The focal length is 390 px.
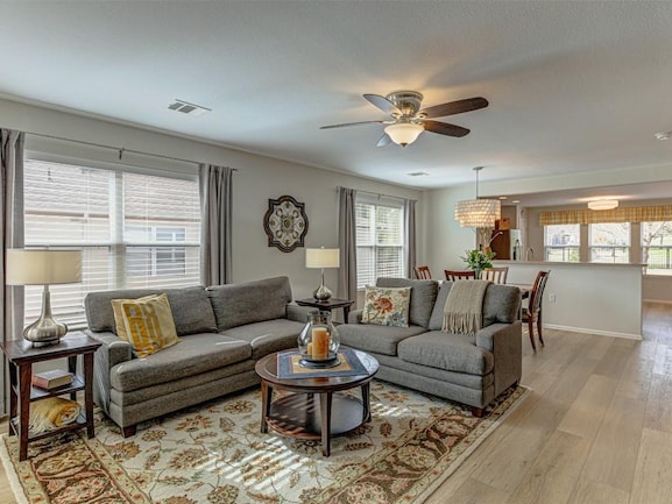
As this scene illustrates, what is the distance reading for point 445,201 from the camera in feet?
24.6

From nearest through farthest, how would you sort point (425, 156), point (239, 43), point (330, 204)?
1. point (239, 43)
2. point (425, 156)
3. point (330, 204)

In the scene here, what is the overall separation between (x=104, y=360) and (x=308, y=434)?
1593 millimetres

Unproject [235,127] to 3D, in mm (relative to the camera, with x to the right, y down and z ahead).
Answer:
(-989, -1231, 3858)

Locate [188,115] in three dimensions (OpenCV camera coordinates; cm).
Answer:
(-133, -123, 352)

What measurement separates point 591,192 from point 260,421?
683 centimetres

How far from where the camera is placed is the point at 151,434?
2.70 m

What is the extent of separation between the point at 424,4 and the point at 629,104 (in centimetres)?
228

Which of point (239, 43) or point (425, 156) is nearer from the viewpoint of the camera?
point (239, 43)

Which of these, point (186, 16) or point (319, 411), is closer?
point (186, 16)

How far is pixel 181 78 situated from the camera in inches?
108

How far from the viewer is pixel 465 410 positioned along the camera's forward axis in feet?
10.1

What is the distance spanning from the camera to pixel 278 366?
271 cm

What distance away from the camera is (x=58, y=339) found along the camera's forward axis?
2.70 metres

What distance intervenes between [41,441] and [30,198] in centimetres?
192

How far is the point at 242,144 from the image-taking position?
451 centimetres

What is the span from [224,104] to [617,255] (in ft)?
32.9

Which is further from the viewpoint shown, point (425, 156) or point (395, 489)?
point (425, 156)

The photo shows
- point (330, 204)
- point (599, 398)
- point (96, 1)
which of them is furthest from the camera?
point (330, 204)

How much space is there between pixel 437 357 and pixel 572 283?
4033 mm

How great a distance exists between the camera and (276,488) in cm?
212

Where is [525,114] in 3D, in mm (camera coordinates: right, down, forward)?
(1632, -1183, 3364)

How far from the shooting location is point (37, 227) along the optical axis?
129 inches
